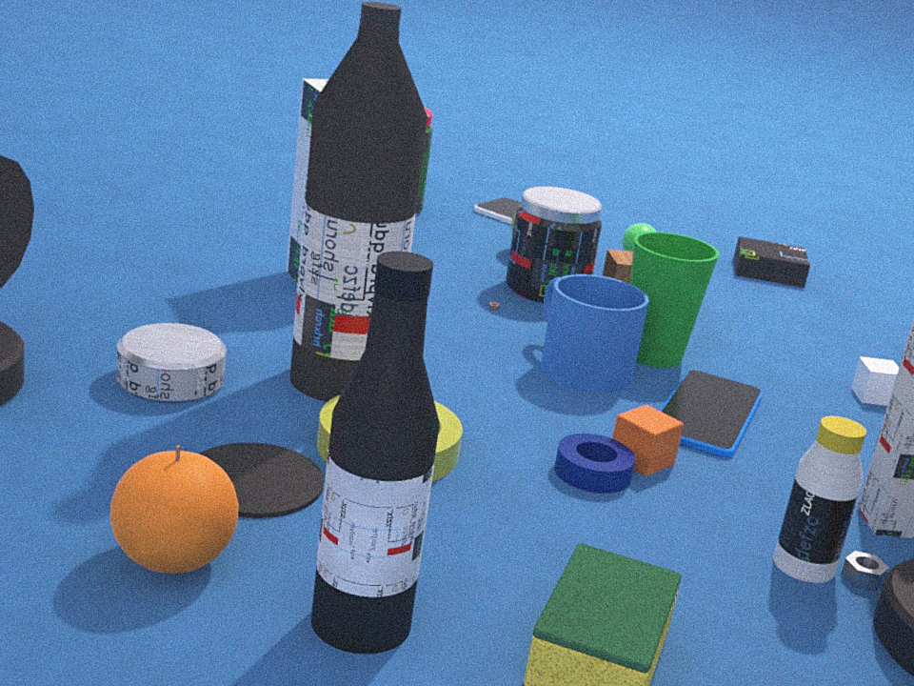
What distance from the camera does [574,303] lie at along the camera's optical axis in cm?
106.5

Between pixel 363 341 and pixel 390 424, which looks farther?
pixel 363 341

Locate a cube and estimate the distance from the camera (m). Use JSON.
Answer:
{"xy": [874, 380], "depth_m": 1.137}

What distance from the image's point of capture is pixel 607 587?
0.736m

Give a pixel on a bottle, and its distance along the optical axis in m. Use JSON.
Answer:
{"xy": [355, 199], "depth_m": 0.934}

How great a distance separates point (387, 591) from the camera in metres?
0.698

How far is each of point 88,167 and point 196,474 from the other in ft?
2.823

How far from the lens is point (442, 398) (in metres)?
1.036

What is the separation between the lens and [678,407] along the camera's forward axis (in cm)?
106.3

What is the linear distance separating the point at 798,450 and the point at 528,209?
377mm

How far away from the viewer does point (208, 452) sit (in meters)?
0.894

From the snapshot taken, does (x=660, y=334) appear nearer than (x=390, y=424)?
No

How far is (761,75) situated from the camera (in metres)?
2.777

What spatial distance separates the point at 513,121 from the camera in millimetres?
2025

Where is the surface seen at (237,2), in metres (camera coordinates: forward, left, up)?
(2.750, 0.489, 0.758)

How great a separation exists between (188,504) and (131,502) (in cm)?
3.4

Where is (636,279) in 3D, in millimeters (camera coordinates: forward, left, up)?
(1138, -165, 58)

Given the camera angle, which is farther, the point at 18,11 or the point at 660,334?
the point at 18,11

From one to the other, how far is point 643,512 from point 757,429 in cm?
20.5
